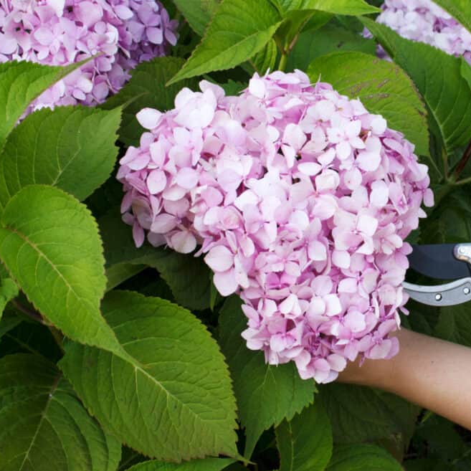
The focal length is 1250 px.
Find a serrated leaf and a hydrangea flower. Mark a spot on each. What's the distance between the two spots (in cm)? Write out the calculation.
Serrated leaf: at (156, 381), depth ≈ 75.6 cm
Hydrangea flower: at (284, 211), depth ≈ 72.9 cm
Offset across the image ≈ 12.9 cm
Depth offset = 75.6 - 72.9 = 2.7 cm
Distance = sqrt(offset across the image^2 + depth offset^2) = sqrt(12.9^2 + 2.7^2) = 13.2 cm
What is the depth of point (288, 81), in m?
0.78
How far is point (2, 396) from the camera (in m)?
0.78
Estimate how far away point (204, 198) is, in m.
0.74
